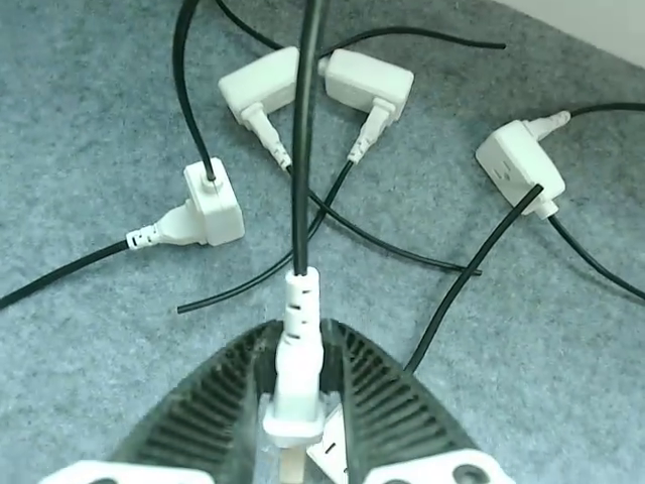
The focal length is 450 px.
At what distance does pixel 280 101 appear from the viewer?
0.264 metres

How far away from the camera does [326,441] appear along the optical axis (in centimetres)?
21.8

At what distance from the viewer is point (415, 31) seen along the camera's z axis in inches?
11.92

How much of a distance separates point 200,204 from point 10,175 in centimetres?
12.8

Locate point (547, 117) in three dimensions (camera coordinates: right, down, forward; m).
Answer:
(0.132, -0.077, 0.282)

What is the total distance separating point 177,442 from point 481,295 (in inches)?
8.50

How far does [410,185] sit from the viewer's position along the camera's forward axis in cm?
27.8

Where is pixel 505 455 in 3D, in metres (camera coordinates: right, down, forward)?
(0.092, 0.114, 0.245)

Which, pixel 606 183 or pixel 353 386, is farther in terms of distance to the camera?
pixel 606 183

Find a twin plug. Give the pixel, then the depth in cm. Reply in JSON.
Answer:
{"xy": [369, 83], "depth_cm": 26.3}

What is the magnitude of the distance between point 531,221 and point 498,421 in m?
0.119

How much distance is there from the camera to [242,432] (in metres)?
0.086

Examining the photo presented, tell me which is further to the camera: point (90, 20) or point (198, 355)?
point (90, 20)

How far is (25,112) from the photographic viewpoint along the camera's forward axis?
268 mm

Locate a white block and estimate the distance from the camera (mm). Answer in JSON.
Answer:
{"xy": [214, 208], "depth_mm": 216}

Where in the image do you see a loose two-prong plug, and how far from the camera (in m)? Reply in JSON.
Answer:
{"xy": [256, 89], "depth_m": 0.254}

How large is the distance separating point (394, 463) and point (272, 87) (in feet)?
0.719

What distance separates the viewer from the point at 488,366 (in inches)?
10.07

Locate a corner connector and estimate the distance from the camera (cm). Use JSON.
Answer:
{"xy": [519, 160], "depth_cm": 25.6}

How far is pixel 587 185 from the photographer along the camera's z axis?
289 millimetres

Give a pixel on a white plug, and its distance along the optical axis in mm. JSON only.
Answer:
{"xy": [291, 398], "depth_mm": 109}
